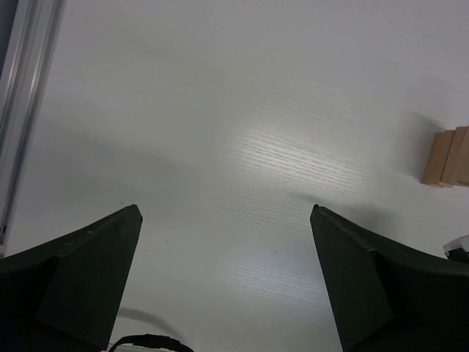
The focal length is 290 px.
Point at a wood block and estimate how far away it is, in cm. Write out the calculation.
Location: (443, 138)
Opposite edges: (430, 184), (444, 131)
Span in pixels = sqrt((444 - 430)**2 + (184 - 131)**2) = 55 px
Real span ~ 7.5 cm
Depth = focal length * real span / span in pixels = 290 * 7.5 / 55 = 39.5 cm
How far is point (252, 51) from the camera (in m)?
0.34
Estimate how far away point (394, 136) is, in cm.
38.9
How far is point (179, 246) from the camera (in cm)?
35.2
